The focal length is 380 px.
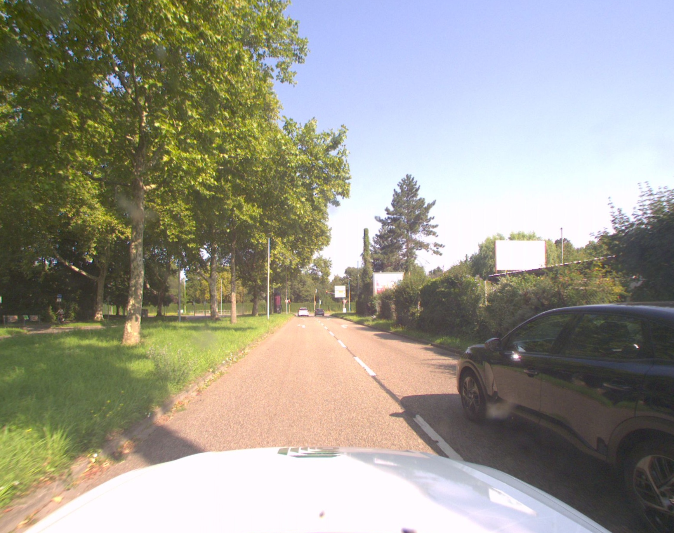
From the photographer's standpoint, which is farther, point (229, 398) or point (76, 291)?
point (76, 291)

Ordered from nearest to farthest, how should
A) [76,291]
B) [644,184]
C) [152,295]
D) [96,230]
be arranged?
[644,184]
[96,230]
[76,291]
[152,295]

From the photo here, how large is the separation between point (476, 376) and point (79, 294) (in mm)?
51057

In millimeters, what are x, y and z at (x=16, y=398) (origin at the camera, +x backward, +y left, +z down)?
(-4398, 4166, 1682)

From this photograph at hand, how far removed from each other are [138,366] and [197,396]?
1.70 metres

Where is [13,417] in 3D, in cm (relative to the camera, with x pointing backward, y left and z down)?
(-377, 363, 166)

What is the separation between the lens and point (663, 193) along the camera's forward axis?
685cm

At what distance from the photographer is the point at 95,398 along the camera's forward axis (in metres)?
5.00

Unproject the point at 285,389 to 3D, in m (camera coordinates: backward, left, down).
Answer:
(-6.90, 0.99, 2.31)

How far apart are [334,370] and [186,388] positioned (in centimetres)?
370

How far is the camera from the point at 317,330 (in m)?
23.8

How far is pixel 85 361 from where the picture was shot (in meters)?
7.19

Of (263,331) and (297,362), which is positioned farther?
(263,331)

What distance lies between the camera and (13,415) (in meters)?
3.80

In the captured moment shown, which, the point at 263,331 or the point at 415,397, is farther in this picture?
the point at 263,331

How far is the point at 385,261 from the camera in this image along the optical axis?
4992 centimetres

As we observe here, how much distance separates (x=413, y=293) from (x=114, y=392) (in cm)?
1861

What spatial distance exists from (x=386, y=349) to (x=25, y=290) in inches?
1731

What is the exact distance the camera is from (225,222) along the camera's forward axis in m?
16.0

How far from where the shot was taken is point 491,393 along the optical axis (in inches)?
175

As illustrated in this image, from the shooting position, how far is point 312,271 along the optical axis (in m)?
70.2

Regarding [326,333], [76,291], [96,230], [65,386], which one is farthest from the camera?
[76,291]

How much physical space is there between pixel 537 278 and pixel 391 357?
4.39 meters
